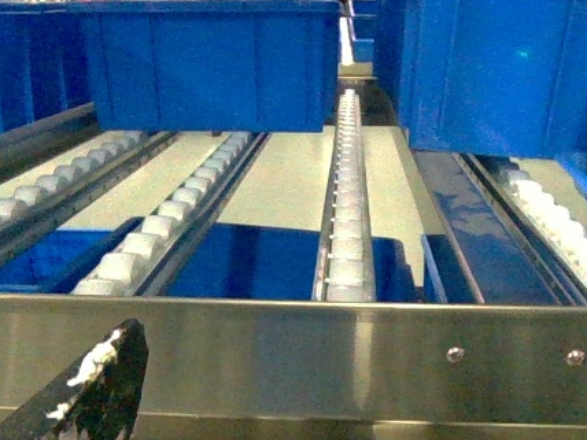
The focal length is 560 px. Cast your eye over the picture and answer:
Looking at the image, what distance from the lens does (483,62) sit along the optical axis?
0.497m

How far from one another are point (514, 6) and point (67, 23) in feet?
1.915

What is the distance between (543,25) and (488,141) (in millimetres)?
115

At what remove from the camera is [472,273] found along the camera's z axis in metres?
0.389

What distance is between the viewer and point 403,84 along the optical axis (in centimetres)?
53.8

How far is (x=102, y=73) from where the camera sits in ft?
2.466

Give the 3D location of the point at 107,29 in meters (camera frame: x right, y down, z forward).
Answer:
(-0.240, -0.250, 0.730)

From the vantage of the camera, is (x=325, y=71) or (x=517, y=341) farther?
(x=325, y=71)

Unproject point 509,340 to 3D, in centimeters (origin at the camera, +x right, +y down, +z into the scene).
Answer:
(10.4, 5.8, 26.0)

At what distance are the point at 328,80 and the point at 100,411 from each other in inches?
27.91

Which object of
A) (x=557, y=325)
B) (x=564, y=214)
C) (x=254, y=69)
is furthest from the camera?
(x=254, y=69)

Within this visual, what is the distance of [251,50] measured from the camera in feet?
2.351

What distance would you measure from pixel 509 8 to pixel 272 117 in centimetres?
35.6

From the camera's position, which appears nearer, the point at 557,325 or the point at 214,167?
the point at 557,325

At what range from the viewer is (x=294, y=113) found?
0.746 m

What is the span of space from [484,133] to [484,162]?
6.4cm

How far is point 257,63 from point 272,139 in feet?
0.522

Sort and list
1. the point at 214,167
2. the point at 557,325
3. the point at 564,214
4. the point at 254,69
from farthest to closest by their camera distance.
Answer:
1. the point at 254,69
2. the point at 214,167
3. the point at 564,214
4. the point at 557,325

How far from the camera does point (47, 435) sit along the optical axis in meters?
0.073

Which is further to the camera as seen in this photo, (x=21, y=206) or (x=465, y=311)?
(x=21, y=206)

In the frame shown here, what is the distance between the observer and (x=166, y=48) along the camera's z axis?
72.9cm

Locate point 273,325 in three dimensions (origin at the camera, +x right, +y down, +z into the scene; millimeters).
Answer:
(-9, 52, 274)

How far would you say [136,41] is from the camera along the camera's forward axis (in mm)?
731
